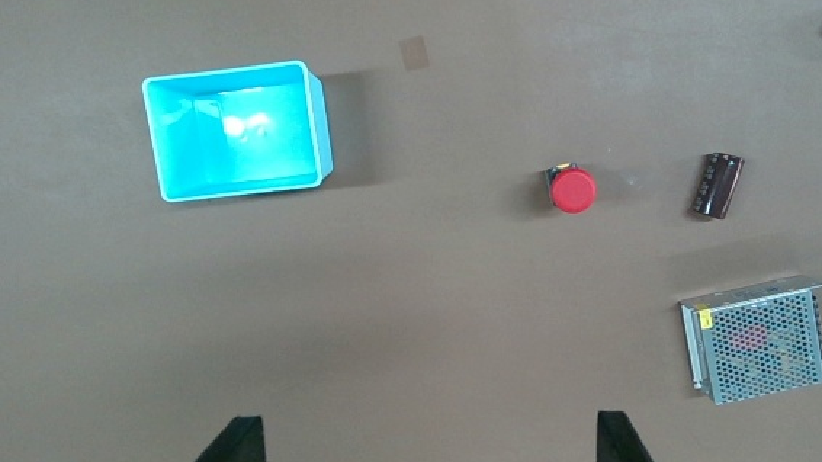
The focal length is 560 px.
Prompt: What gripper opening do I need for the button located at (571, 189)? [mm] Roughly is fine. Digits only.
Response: 43

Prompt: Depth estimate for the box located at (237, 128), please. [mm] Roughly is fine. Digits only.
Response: 554

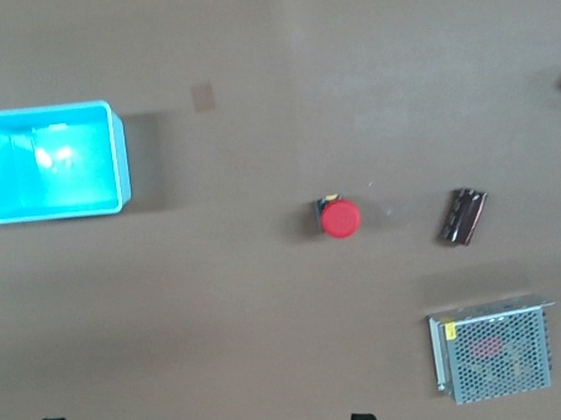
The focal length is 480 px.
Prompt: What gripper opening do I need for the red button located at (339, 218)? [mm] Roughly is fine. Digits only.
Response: 39

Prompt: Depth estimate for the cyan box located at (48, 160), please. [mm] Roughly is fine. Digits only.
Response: 541

